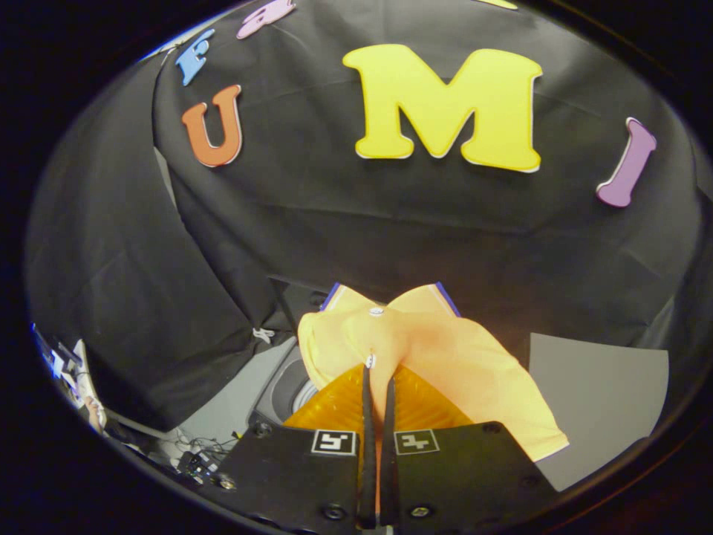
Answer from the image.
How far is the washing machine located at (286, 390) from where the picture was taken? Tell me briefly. The camera sees the washing machine located at (286, 390) at a depth of 44.3 cm.
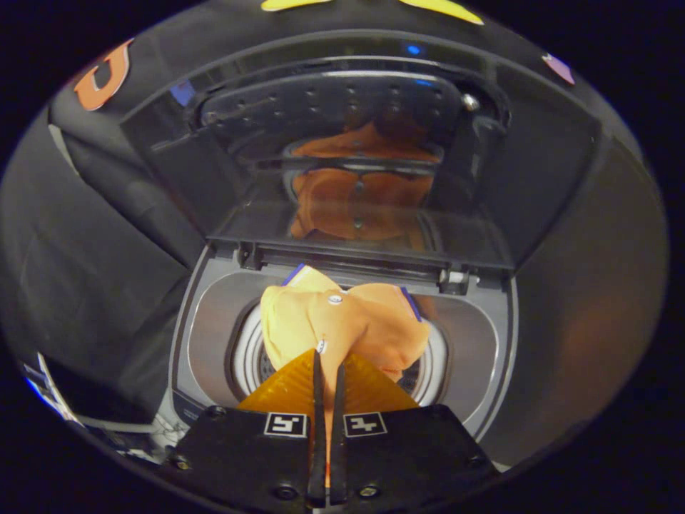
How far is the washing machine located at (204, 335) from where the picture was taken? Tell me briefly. The camera sees the washing machine located at (204, 335) at a depth of 22.2 cm.
